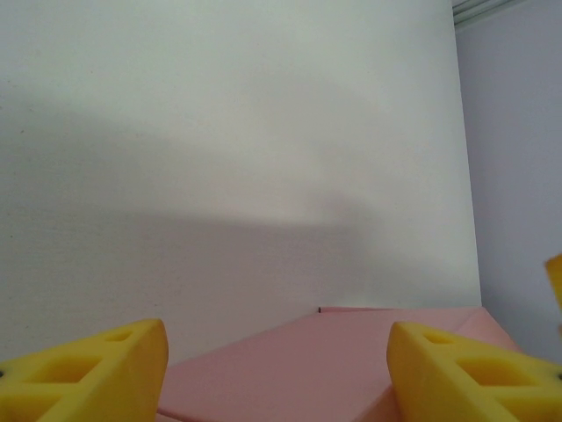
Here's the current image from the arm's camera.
the surface at 263,295 depth (from camera) (centimetres): 18.9
the pink box at 334,360 to the surface at 55,146 dist (centimetres): 12.0
the bench at 219,132 depth estimate (centimetres): 17.3
the surface at 224,162 distance to camera (centimetres): 17.4
the pink box at 334,360 observed depth (centimetres): 11.7
